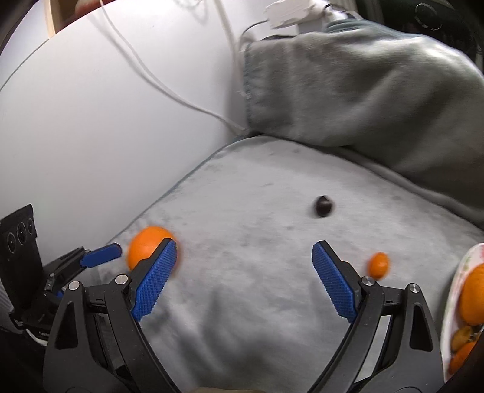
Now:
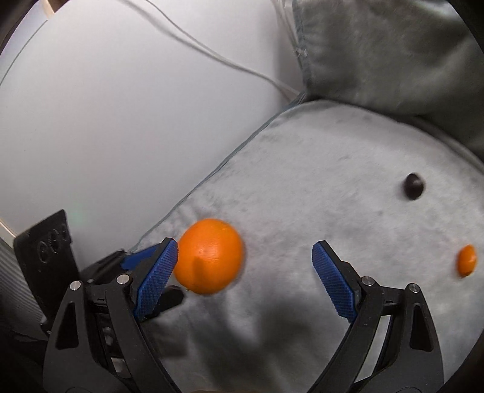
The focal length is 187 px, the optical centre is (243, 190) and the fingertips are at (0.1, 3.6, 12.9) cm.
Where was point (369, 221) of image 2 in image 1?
[279, 234]
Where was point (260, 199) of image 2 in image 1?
[198, 215]
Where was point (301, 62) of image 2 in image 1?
[245, 103]
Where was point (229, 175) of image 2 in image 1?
[177, 197]
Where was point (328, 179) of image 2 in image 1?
[252, 201]
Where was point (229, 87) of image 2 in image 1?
[184, 124]
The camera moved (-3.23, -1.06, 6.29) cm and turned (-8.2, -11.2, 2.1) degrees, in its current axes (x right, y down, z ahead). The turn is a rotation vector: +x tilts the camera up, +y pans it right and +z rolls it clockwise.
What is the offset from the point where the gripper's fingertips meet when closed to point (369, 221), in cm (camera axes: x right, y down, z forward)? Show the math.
In image 1: (279, 234)
Lens distortion: too large to triangulate
Depth ~ 14.4 cm
Right of the camera ~ 11.8 cm
Down from the camera ~ 2.9 cm
From the fingertips = (right, down, depth) - fingertips = (11.8, 2.9, 14.4) - (0.1, 3.6, 12.9) = (11.7, -0.7, 1.5) cm
Between the fingers? no
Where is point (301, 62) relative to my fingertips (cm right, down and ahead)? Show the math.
In image 1: (245, 103)
Lens distortion: too large to triangulate
Depth ~ 22.6 cm
Right of the camera ~ 8.9 cm
Down from the camera ~ -19.7 cm
From the fingertips = (right, down, depth) - fingertips = (8.9, -19.7, 22.6) - (0.1, 3.6, 12.9) = (8.8, -23.3, 9.7) cm
Between the fingers? no
